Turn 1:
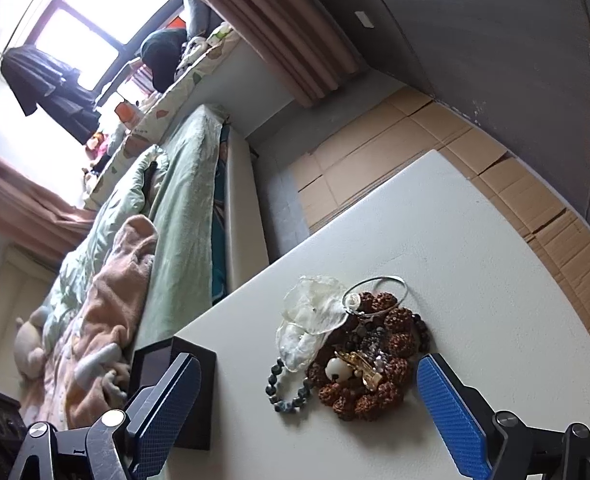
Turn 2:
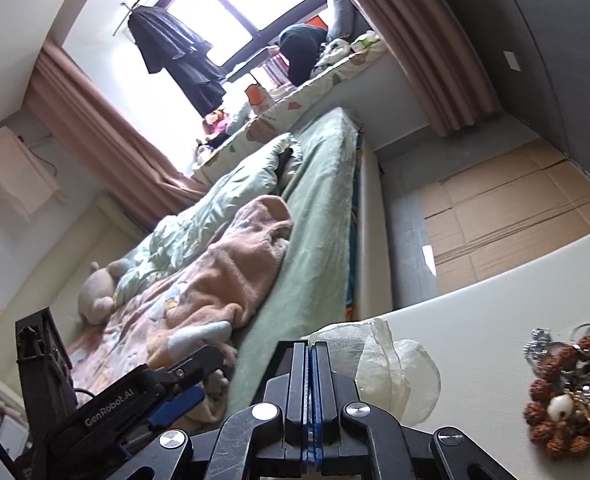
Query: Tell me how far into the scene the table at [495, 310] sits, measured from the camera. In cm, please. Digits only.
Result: 22.2
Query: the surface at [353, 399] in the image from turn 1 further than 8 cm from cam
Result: yes
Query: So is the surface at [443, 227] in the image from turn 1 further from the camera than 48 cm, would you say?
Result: no
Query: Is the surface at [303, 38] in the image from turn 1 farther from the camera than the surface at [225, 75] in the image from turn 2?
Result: no
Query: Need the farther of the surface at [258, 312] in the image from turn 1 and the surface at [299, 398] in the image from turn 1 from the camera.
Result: surface at [258, 312] in the image from turn 1
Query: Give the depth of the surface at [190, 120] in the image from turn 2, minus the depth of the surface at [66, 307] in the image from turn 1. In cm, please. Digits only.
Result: 136.1
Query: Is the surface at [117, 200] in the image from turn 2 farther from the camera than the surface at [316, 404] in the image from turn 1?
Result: yes
